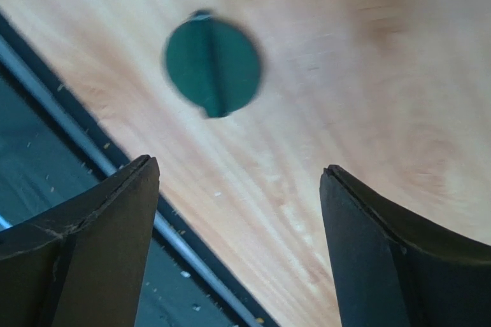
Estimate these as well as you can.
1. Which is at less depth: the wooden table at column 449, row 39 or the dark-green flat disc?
The wooden table is in front.
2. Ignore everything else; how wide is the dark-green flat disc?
Somewhere near 5.3cm.
